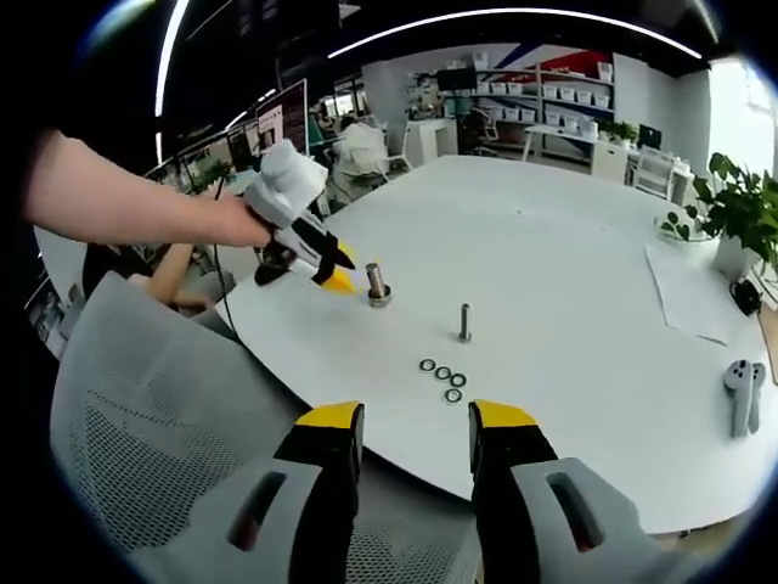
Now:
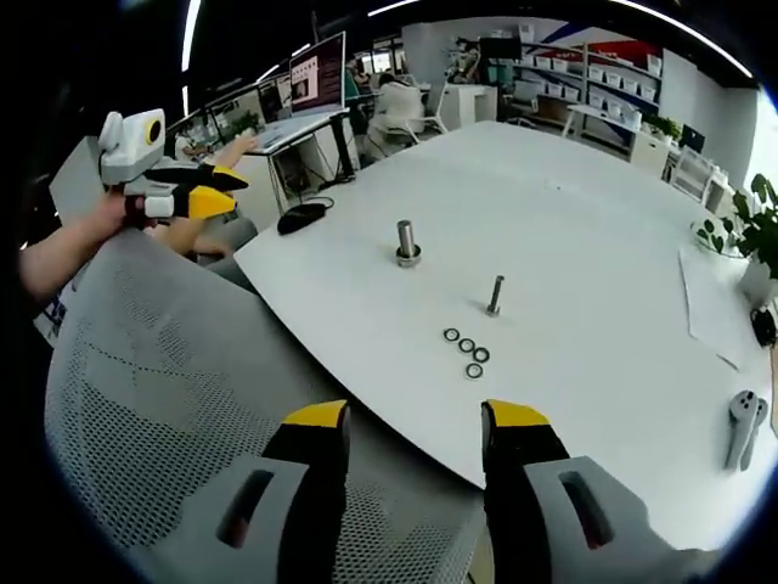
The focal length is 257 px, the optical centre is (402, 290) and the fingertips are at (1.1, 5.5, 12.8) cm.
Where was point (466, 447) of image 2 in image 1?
[455, 467]
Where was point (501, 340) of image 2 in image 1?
[476, 364]
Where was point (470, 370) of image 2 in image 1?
[450, 395]
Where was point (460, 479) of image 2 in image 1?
[453, 498]
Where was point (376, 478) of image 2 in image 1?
[373, 507]
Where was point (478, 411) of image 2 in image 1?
[464, 421]
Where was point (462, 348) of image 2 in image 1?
[439, 376]
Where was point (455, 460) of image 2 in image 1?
[446, 481]
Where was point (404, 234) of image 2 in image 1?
[373, 276]
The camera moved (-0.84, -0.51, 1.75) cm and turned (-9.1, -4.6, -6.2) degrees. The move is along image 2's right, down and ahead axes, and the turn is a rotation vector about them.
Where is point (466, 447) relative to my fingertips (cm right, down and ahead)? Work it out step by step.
Same point in image 1: (455, 467)
Lens distortion: too large to triangulate
Estimated depth ≈ 20.4 cm
Right of the camera ≈ 6.0 cm
Down from the camera ≈ 14.8 cm
Offset = (right, down, depth) − fingertips = (6.0, 14.8, 20.4) − (1.1, 5.5, 12.8) = (4.9, 9.3, 7.6) cm
Is that point where the fingertips would close? no
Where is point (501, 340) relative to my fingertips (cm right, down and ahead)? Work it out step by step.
Same point in image 1: (476, 364)
Lens distortion: too large to triangulate
Estimated depth ≈ 27.4 cm
Right of the camera ≈ 11.3 cm
Down from the camera ≈ 5.7 cm
Offset = (right, down, depth) − fingertips = (11.3, 5.7, 27.4) − (1.1, 5.5, 12.8) = (10.2, 0.2, 14.6) cm
Is that point where the fingertips would close? no
